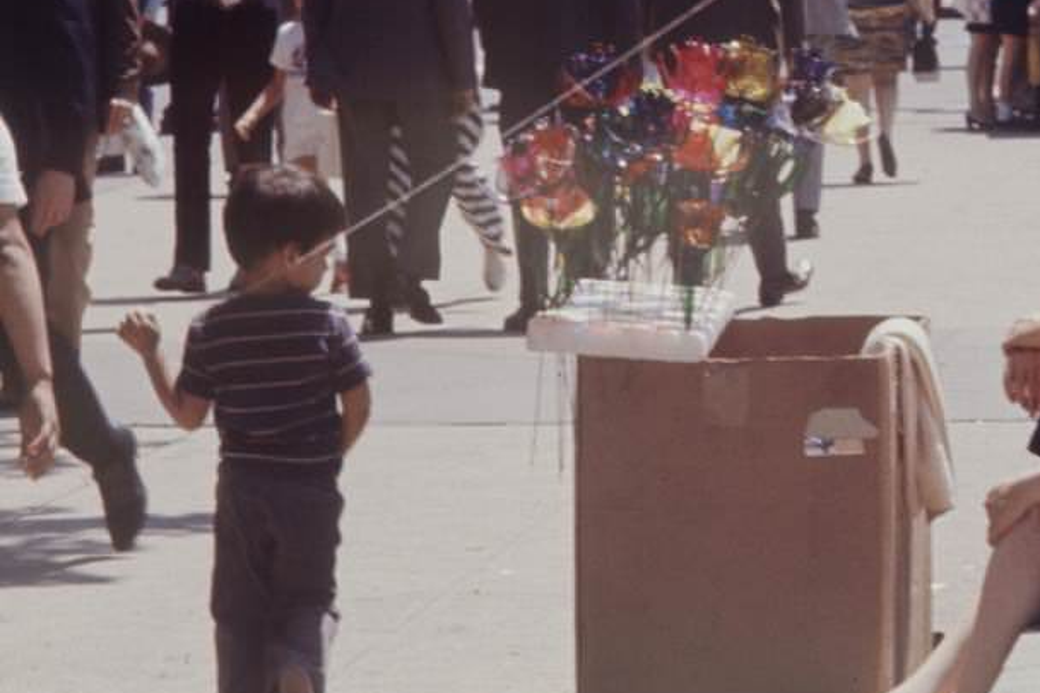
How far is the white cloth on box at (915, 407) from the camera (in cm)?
823.4
